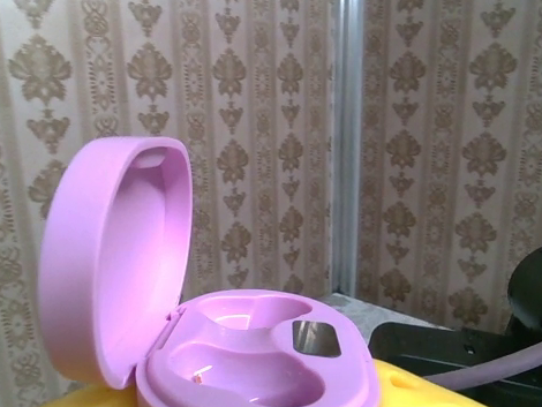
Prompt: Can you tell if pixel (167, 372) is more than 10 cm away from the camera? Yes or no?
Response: No

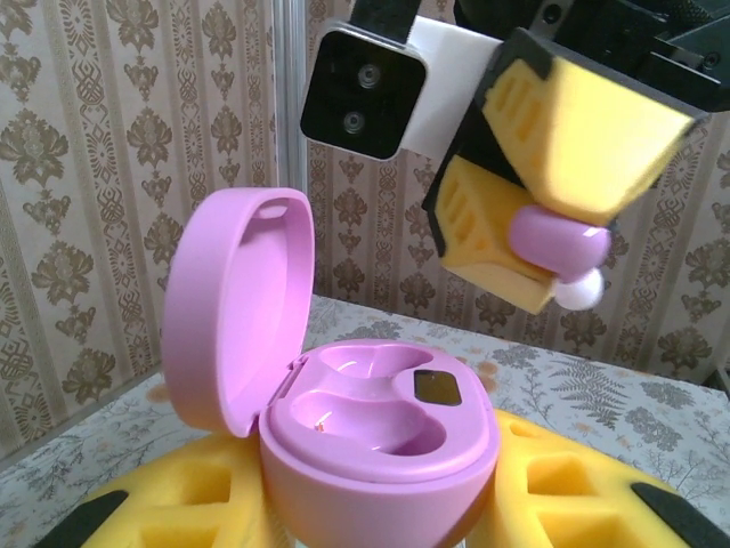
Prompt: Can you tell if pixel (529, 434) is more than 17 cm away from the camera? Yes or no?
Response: No

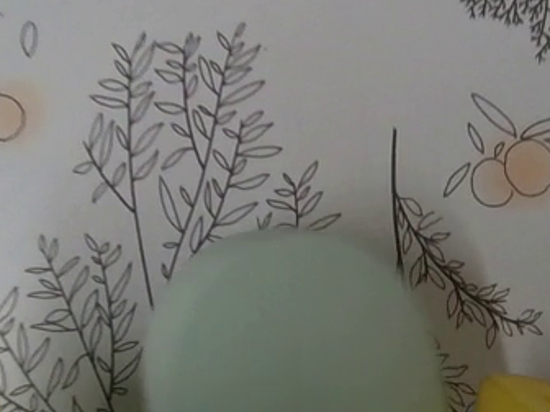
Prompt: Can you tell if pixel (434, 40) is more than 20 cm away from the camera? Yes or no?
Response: No

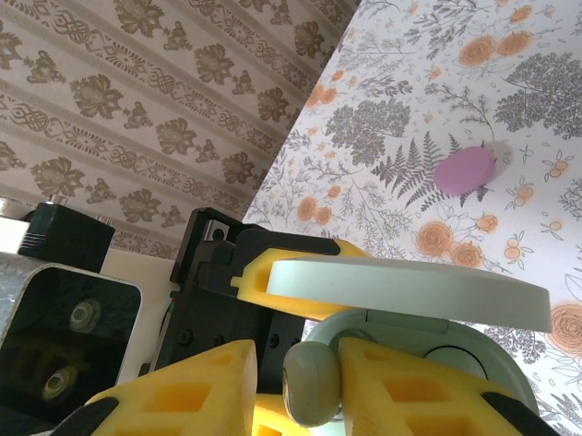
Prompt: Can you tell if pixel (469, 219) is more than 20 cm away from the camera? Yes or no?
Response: Yes

